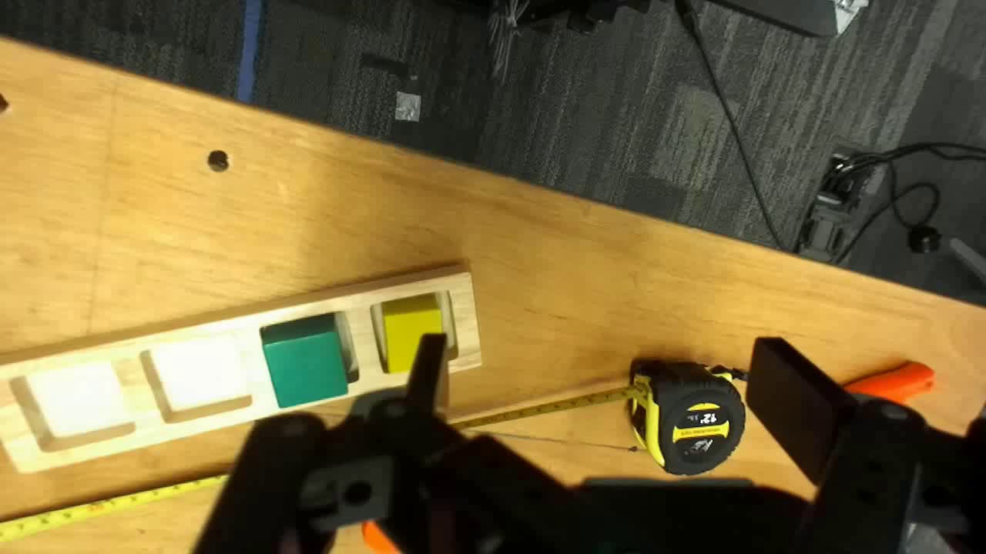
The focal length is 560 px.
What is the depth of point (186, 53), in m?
0.95
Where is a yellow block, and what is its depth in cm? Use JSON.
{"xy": [404, 332], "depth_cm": 26.9}
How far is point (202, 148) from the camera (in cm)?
23.7
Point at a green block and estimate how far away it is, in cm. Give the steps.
Pixel: (307, 365)
Opposite edges: (298, 320), (316, 401)
Size in the image = √((316 − 298)² + (401 − 320)²) = 83 px
Actual size ≈ 3.9 cm
Depth = focal length × actual size ÷ size in the image = 560 × 3.9 ÷ 83 = 26.3 cm
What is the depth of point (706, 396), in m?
0.32
